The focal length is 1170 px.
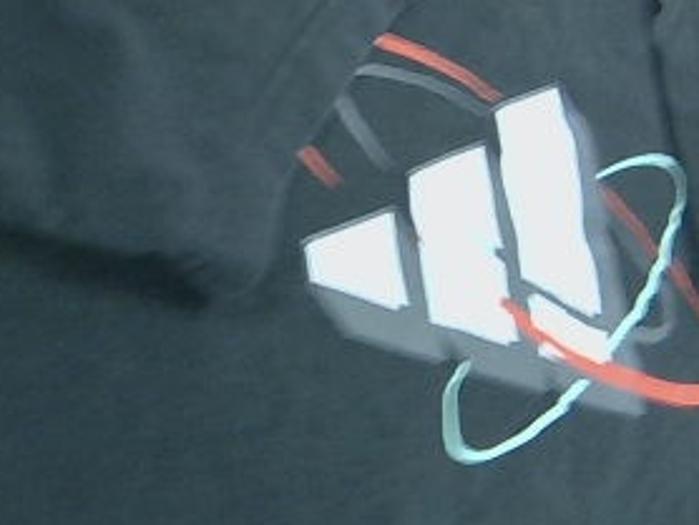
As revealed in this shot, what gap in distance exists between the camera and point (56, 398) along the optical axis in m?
0.305

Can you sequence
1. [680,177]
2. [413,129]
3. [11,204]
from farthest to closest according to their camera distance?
[680,177] > [413,129] > [11,204]

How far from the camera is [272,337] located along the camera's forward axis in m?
0.353

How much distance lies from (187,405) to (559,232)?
171 mm

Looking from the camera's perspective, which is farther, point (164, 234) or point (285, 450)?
point (285, 450)

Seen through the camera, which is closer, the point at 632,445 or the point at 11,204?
the point at 11,204

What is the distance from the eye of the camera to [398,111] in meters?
0.394

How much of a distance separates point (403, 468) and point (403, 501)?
10 mm

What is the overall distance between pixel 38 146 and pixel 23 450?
79 mm

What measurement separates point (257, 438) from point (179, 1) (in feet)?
0.428

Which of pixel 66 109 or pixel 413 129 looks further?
pixel 413 129

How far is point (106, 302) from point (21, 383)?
0.033 meters

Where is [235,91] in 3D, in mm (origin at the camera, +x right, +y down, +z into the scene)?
(-34, -51, 346)

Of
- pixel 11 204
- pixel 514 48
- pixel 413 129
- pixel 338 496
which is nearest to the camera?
pixel 11 204

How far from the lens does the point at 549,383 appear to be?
1.415ft

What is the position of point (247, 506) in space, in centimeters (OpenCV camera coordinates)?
(-3.0, 7.0, 34.2)

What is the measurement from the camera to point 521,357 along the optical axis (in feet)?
1.386

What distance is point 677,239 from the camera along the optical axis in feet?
1.594

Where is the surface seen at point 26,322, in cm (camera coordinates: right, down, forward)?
(-8.5, 1.6, 30.1)

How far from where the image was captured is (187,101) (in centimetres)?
33.1

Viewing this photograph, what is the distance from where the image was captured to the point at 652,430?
0.467 metres

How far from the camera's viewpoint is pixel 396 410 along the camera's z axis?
383 millimetres

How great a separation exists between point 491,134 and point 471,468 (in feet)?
0.379
